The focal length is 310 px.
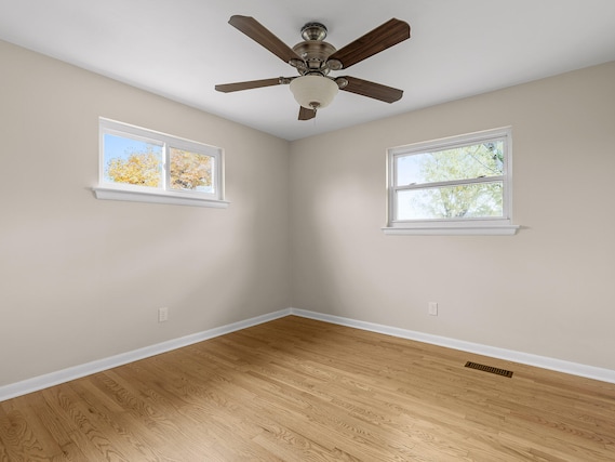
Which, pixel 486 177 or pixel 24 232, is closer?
pixel 24 232

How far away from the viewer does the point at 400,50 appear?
7.42 feet

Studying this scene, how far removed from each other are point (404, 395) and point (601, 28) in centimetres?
280

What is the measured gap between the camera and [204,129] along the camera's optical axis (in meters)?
3.51

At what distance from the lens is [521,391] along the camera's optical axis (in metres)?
2.23

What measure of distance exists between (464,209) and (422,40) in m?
1.68

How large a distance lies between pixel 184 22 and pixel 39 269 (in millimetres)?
2062

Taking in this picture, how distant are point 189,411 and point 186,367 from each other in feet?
2.47

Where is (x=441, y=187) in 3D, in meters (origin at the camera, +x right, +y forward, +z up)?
(1.44, 3.29, 0.46)

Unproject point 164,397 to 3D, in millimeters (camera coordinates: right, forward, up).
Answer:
(-1003, 2243, -1174)

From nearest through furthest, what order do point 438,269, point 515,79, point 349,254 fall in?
point 515,79
point 438,269
point 349,254

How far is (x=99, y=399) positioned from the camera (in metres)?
2.22

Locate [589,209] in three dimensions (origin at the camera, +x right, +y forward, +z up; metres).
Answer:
(2.27, 2.42, 0.17)

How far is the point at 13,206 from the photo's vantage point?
2311mm

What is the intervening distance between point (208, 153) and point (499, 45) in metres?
2.94

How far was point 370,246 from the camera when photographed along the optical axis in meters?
3.72

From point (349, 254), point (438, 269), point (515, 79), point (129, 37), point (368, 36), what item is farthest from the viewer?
point (349, 254)

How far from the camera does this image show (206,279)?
3.52 m

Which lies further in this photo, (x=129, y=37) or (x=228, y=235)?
(x=228, y=235)

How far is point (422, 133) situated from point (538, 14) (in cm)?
150

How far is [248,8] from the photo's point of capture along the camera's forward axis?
1.90 meters

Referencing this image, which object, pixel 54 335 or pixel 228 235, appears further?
pixel 228 235

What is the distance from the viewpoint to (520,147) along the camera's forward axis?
108 inches
